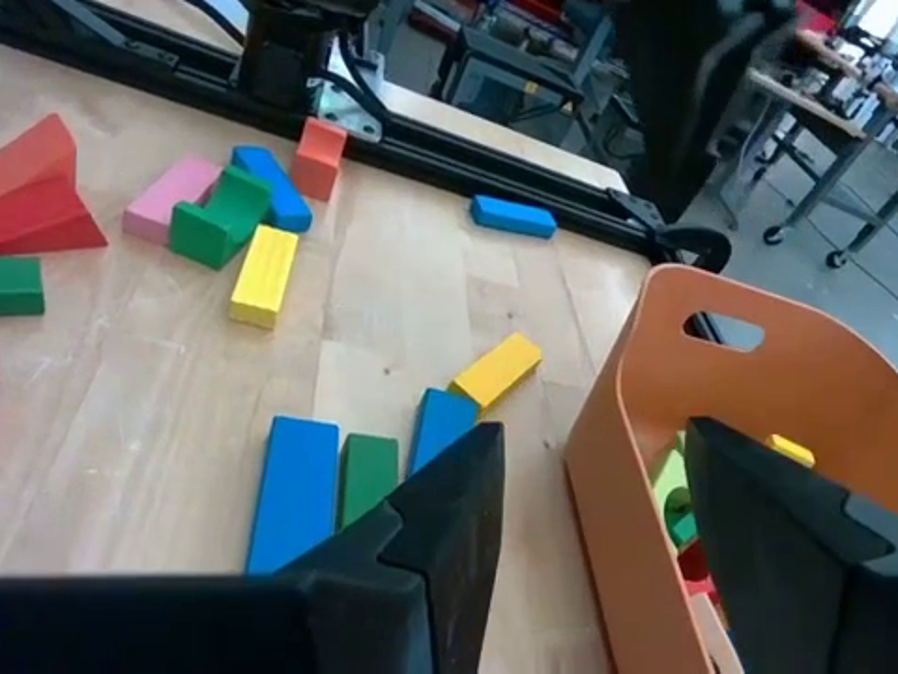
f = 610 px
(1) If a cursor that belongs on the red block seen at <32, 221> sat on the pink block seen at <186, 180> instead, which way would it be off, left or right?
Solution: right
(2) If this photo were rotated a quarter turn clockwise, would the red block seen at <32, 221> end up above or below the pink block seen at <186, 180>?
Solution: above
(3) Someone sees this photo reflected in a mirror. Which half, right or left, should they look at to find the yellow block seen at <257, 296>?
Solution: right
